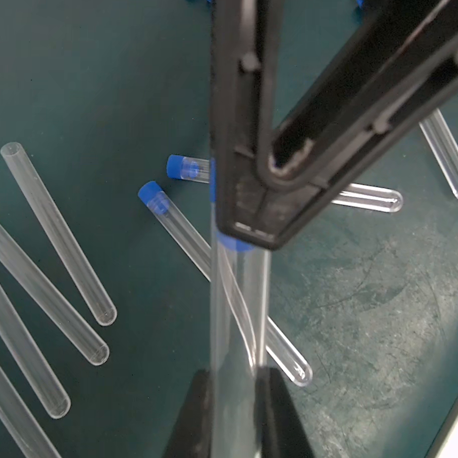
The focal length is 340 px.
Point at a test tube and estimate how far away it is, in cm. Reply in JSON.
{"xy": [92, 289], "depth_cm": 23.2}
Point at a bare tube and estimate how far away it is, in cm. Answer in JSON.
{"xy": [453, 164], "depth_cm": 22.6}
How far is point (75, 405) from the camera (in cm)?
21.9
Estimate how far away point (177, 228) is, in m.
0.24
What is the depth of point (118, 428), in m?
0.21
